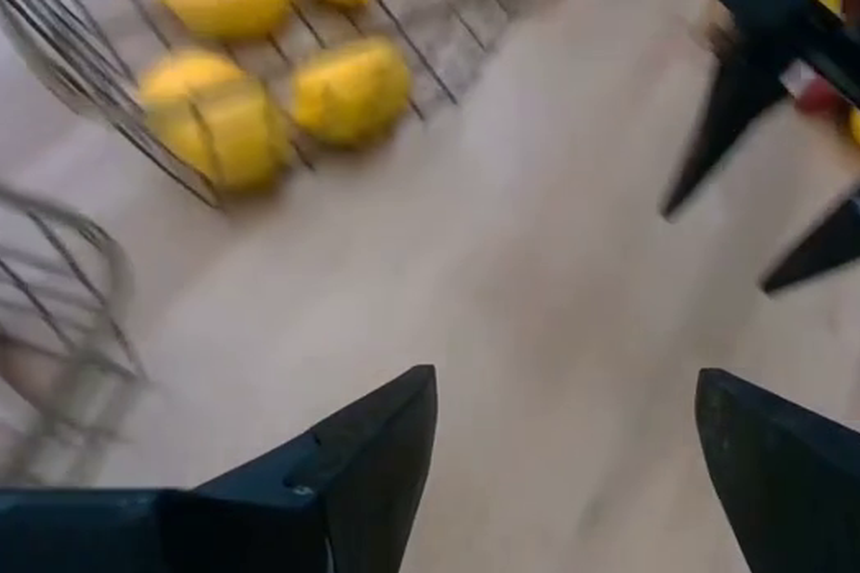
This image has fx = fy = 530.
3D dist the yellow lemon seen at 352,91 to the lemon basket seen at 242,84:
2 in
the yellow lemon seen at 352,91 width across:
3 in
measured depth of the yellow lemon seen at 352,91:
11 in
